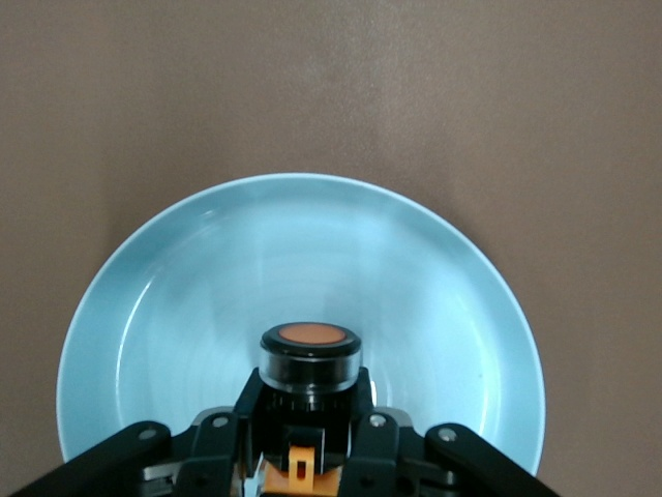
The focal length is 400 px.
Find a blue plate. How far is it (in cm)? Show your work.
Pixel: (253, 254)
Endpoints: (76, 313), (528, 326)
Size in the image = sqrt((528 - 76)**2 + (326 - 313)**2) = 452 px
True size ~ 16.8 cm
Depth = focal length * true size / size in the image = 400 * 16.8 / 452 = 14.9 cm
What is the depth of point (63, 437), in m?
0.155
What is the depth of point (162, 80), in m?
0.158
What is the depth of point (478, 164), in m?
0.159
